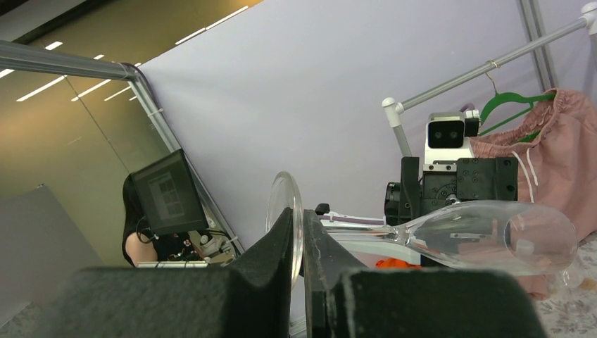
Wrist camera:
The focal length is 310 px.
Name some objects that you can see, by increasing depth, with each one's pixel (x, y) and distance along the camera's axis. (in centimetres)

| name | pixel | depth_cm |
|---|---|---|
| green clothes hanger | [498, 99] | 68.3 |
| black monitor | [169, 198] | 82.2 |

